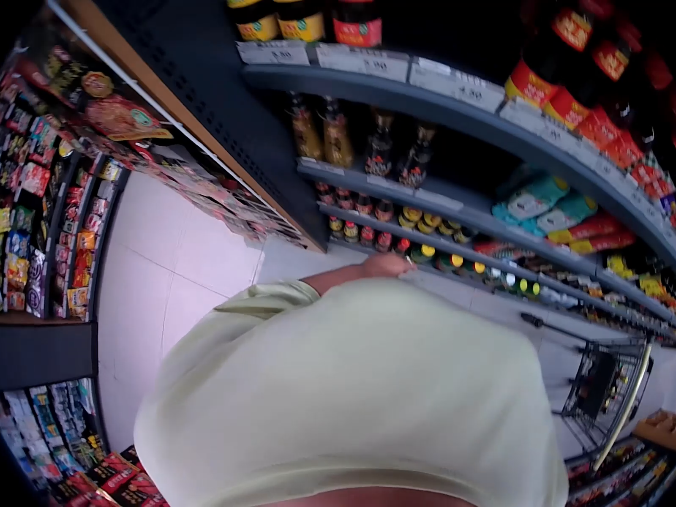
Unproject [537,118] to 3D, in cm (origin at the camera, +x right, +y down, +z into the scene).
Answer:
(21.1, -14.5, 18.7)

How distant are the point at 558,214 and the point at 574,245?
0.532 feet

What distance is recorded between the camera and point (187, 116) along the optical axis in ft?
0.736

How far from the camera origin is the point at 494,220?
20.12 inches

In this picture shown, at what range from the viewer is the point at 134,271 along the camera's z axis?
161.1 cm

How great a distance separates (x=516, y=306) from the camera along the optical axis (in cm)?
117.9

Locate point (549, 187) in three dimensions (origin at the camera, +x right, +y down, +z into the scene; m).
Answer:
(0.353, -0.111, 0.316)

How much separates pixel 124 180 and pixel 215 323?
244.0 centimetres

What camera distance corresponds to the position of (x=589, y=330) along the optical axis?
1.056 metres

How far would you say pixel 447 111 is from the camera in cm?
24.9

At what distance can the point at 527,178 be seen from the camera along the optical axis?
0.367 metres

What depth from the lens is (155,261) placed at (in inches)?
63.91

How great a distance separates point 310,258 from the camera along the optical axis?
1534 mm

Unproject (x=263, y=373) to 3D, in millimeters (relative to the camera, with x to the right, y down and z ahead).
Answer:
(-49, 78, 151)

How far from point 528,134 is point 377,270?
34.3cm

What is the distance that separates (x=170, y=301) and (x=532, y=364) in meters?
2.032

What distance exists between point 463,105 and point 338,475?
34.1 cm
